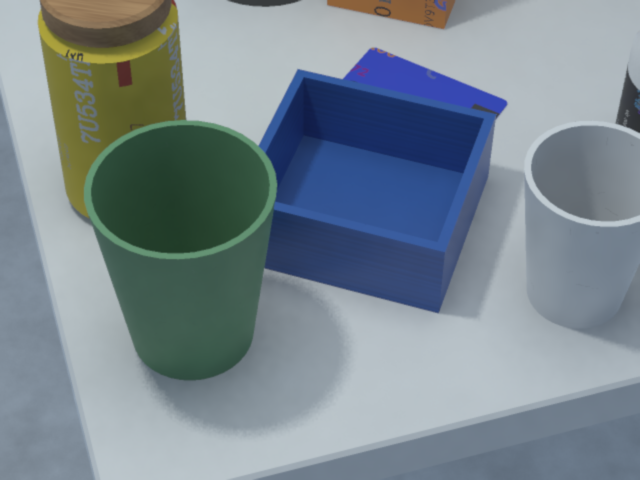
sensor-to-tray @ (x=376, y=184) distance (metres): 0.787
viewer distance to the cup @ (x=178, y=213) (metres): 0.710
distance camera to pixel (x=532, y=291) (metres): 0.730
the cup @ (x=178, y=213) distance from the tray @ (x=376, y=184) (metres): 0.123
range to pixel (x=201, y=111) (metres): 0.827
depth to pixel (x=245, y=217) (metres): 0.696
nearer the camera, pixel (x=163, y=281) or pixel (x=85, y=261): pixel (x=163, y=281)
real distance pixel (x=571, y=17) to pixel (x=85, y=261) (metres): 0.320
